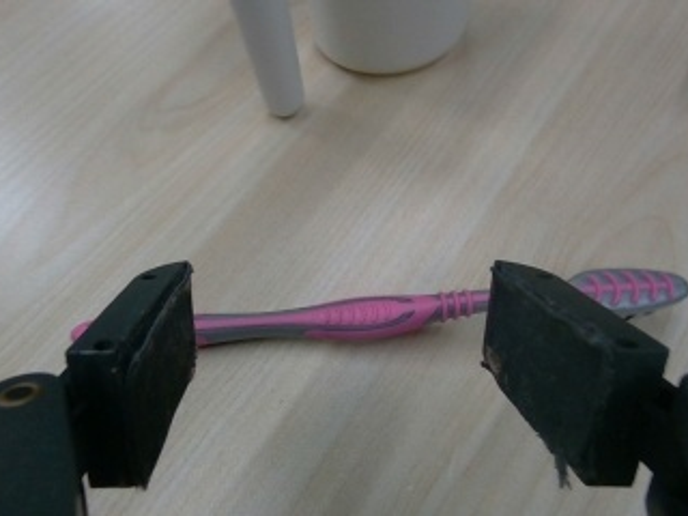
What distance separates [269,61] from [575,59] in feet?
0.418

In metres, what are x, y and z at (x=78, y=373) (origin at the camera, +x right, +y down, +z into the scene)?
(-0.039, 0.017, 0.064)

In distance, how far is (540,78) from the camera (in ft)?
0.649

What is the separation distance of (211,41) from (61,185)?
0.343 ft

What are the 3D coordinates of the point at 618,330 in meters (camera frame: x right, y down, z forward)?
(0.041, 0.011, 0.073)

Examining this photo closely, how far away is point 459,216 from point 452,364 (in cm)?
5.4

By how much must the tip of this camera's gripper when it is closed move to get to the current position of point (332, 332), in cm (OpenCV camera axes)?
(-0.3, 1.5, 3.0)

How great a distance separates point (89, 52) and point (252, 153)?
0.129 metres

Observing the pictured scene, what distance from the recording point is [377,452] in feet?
0.433

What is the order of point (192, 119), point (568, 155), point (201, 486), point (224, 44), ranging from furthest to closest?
point (224, 44)
point (192, 119)
point (568, 155)
point (201, 486)

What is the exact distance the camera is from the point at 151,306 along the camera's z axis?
78 mm

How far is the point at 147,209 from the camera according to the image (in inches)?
7.14

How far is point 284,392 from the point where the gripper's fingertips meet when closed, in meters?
0.048

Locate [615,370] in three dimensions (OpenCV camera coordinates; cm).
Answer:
(3.8, 1.6, 6.9)

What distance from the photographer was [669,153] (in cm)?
17.5

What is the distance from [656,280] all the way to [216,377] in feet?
0.435

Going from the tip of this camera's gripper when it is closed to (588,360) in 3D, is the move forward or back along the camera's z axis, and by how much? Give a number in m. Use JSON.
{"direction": "back", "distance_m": 0.041}

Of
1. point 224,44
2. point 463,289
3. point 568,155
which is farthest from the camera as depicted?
point 224,44

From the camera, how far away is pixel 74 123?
0.693ft

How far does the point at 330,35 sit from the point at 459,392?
15.1cm

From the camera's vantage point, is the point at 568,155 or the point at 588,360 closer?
the point at 588,360

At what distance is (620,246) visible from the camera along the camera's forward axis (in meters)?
0.158

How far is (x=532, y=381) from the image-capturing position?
0.284 feet

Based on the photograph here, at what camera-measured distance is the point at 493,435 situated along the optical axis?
0.436ft

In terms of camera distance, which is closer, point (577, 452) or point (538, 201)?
point (577, 452)

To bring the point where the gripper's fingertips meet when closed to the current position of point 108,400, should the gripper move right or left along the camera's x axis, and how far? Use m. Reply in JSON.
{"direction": "left", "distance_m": 0.034}

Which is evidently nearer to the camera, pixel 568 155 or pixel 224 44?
pixel 568 155
